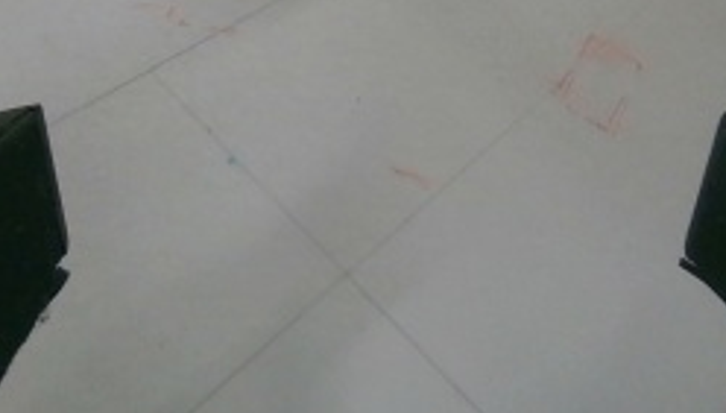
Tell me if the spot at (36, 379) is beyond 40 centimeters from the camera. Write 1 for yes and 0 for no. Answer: 0
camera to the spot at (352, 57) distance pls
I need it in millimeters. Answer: 225 millimeters.
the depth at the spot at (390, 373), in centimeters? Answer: 17.6 centimeters.
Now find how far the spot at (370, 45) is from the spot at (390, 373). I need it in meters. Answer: 0.117 meters.
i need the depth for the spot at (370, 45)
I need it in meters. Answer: 0.229 meters.
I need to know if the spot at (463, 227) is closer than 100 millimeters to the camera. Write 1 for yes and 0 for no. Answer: 0
